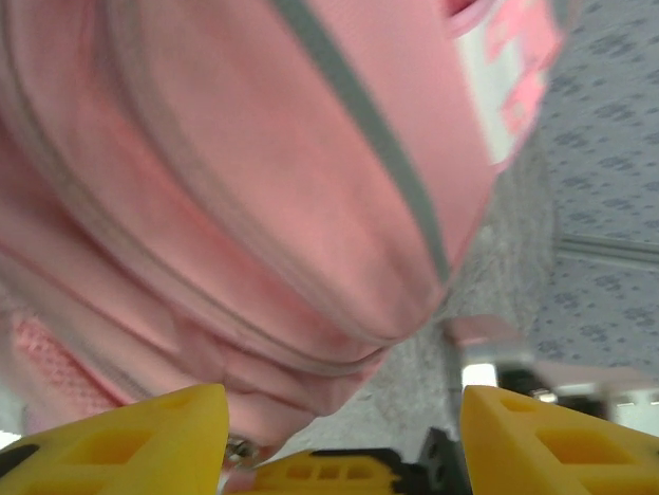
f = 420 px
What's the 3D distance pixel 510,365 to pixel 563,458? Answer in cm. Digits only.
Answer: 5.9
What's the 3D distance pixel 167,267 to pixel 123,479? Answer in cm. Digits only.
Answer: 8.9
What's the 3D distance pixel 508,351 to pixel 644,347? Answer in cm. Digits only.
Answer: 84.6
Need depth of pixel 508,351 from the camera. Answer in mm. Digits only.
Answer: 128
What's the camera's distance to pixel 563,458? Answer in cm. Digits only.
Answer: 7.0
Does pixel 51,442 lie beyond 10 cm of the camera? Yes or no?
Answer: no
